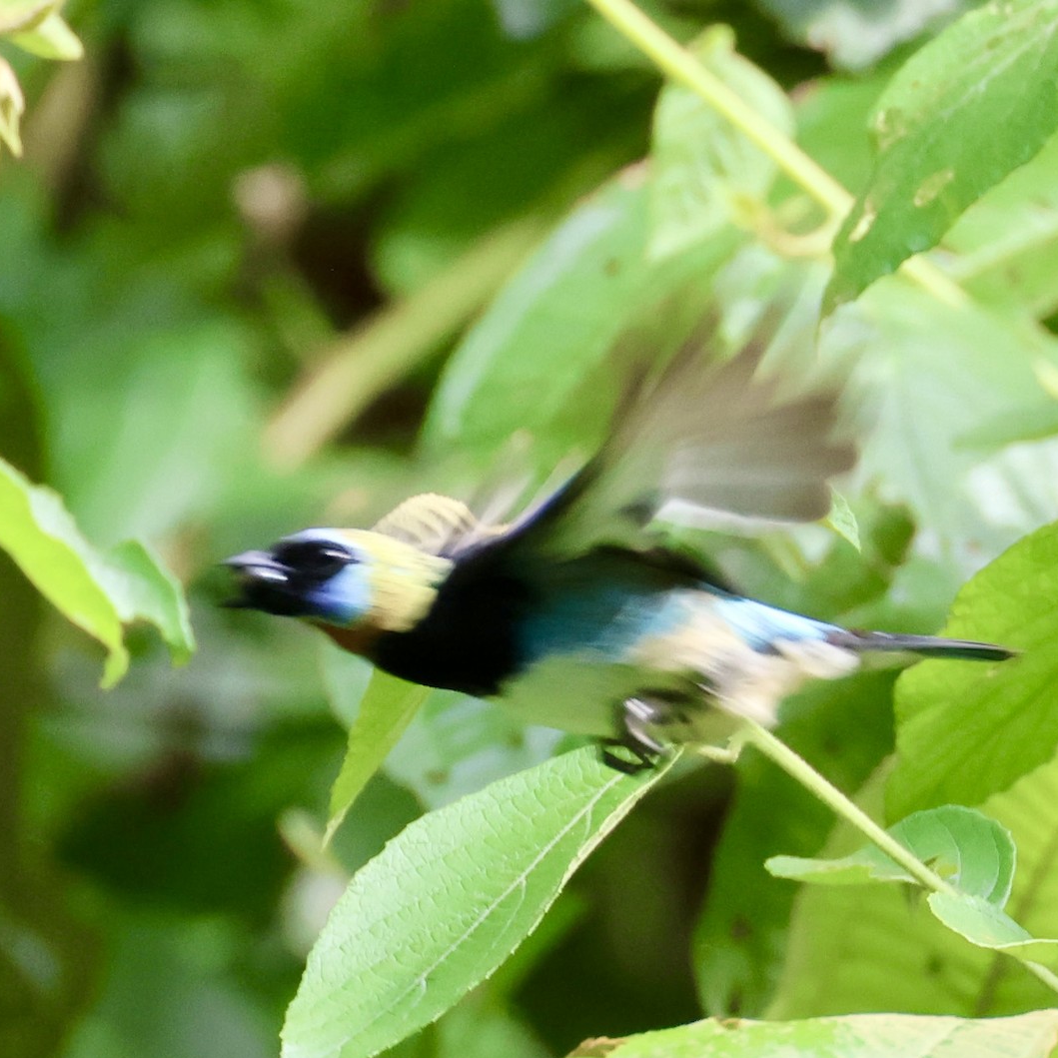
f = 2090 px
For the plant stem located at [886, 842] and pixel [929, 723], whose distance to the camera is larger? Pixel [929, 723] is further.
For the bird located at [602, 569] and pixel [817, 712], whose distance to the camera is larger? Pixel [817, 712] is further.
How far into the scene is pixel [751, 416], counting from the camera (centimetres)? 31.2 cm or so.
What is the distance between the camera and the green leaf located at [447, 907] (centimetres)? Depth: 34.5 cm.
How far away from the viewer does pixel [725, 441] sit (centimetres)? 31.7 cm.
